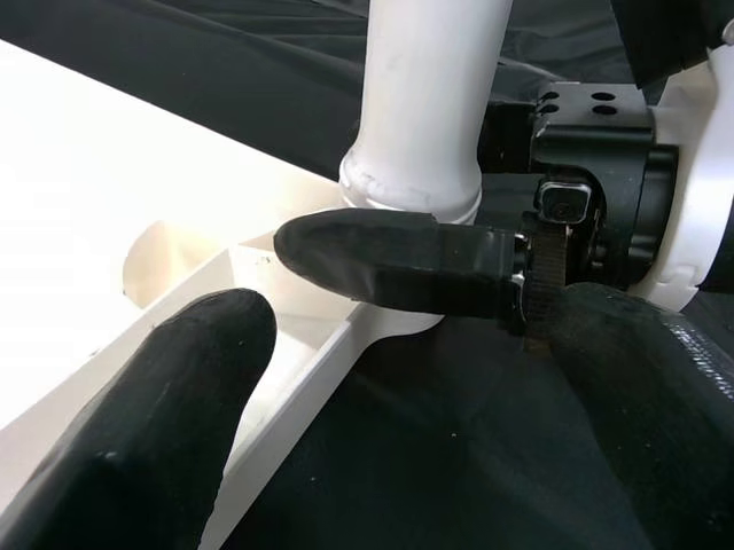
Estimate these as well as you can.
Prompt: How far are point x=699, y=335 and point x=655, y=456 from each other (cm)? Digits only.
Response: 2.0

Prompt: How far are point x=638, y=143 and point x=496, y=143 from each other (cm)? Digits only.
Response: 5.6

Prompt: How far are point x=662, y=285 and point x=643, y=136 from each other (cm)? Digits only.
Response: 3.7

